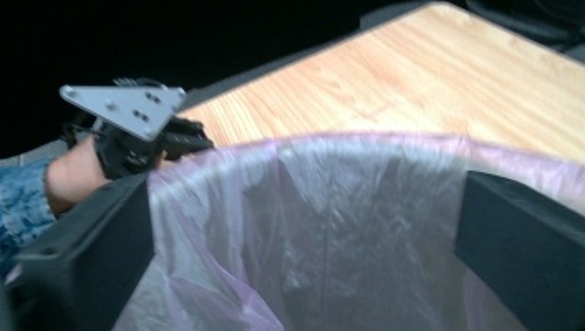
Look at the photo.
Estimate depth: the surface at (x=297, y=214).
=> 156mm.
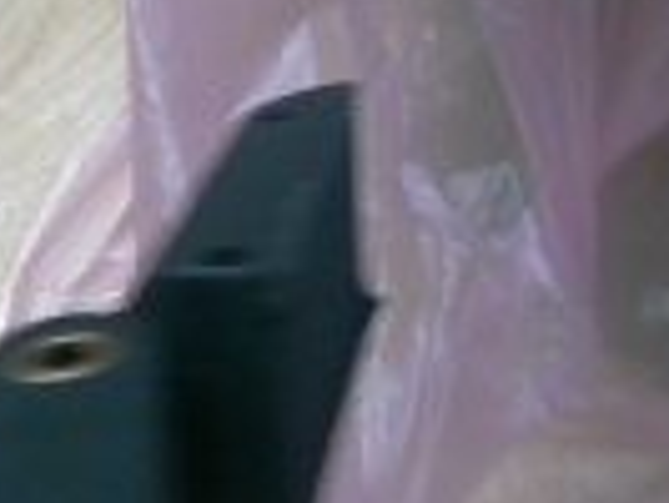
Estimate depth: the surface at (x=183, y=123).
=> 206mm.
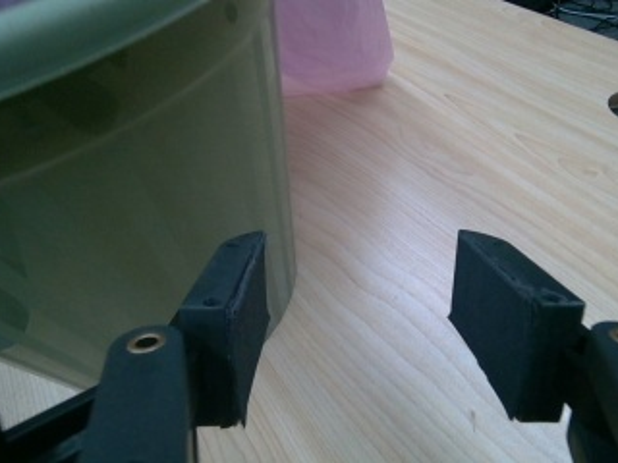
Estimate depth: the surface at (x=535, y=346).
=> 70mm.
